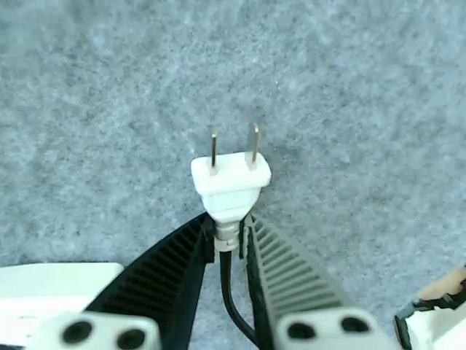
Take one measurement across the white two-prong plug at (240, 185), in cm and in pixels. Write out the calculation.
Actual span ≈ 2.4 cm
Edges: (201, 197), (270, 177)
Span in pixels = √((270 - 201)² + (197 - 177)²) = 72 px
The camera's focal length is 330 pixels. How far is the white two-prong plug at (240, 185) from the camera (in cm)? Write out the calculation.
Distance = focal length × actual span / span in pixels = 330 × 2.4 / 72 = 11.0 cm
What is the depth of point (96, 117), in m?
0.11
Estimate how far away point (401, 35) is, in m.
0.11
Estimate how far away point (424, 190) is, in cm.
15.4
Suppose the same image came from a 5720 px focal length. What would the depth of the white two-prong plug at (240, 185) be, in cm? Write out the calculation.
Distance = focal length × actual span / span in pixels = 5720 × 2.4 / 72 = 190.7 cm
